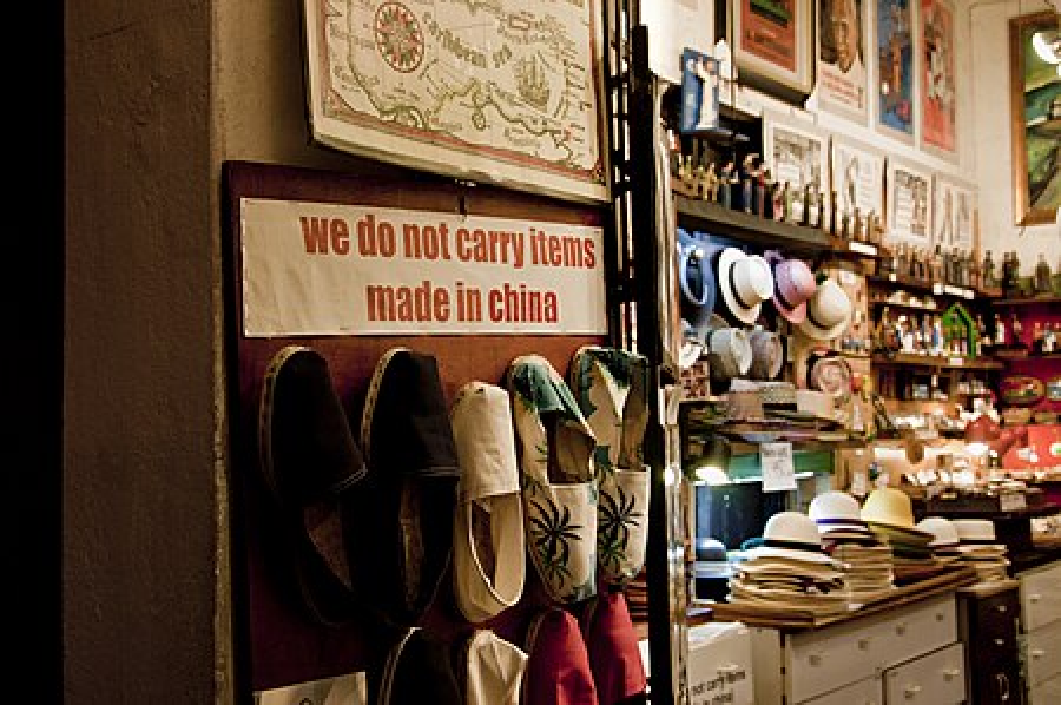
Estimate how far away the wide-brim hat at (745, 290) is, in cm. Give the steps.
Endpoints: (744, 252), (744, 324)
True size ~ 30.6 cm
Size in the image = 324 - 252 = 72 px
Focal length ~ 1180 px
Distance = focal length * true size / size in the image = 1180 * 30.6 / 72 = 501.5 cm
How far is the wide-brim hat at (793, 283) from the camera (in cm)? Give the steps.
Endpoints: (780, 254), (793, 324)
True size ~ 32.8 cm
Size in the image = sqrt((793 - 780)**2 + (324 - 254)**2) = 71 px
Distance = focal length * true size / size in the image = 1180 * 32.8 / 71 = 545.1 cm
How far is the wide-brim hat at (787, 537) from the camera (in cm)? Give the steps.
Endpoints: (750, 558), (836, 563)
True size ~ 31.1 cm
Size in the image = sqrt((836 - 750)**2 + (563 - 558)**2) = 86 px
Distance = focal length * true size / size in the image = 1180 * 31.1 / 86 = 426.7 cm
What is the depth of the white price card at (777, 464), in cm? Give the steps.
Endpoints: (777, 441), (777, 492)
True size ~ 21.1 cm
Size in the image = 492 - 441 = 51 px
Distance = focal length * true size / size in the image = 1180 * 21.1 / 51 = 488.2 cm
